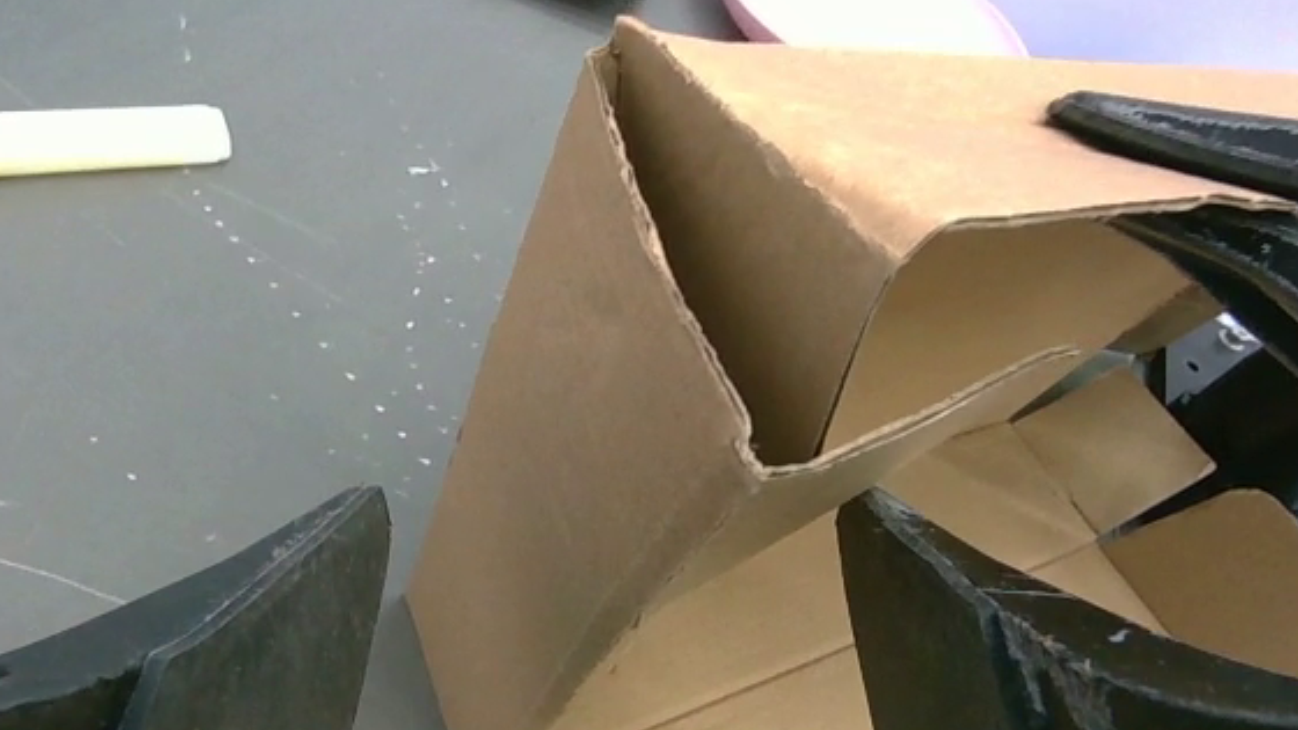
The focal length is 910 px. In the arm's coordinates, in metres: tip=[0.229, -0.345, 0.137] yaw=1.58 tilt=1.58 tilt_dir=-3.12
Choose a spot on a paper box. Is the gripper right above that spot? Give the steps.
Paper box: pixel (810, 267)
Going straight down, the gripper lands at: (608, 507)
Error right in the picture ≈ 0.005 m
Error up in the picture ≈ -0.009 m, after correcting for the viewing angle (in raw pixels, the point is above the landing spot)
Picture right, in the arm's axes = (cos(yaw), sin(yaw)) = (cos(1.58), sin(1.58)) = (-0.009, 1.000)
Picture up, in the arm's axes = (-sin(yaw), cos(yaw)) = (-1.000, -0.009)
Move = error right × picture right + error up × picture up = 0.005 × (-0.009, 1.000) + (-0.009) × (-1.000, -0.009) = (0.009, 0.005) m
Goal = tip + move = (0.229, -0.345) + (0.009, 0.005) = (0.238, -0.340) m
Length of the move = √(0.009² + 0.005²) = 0.010 m
Lined up (within 0.02 m)? 0.010 < 0.02, so yes
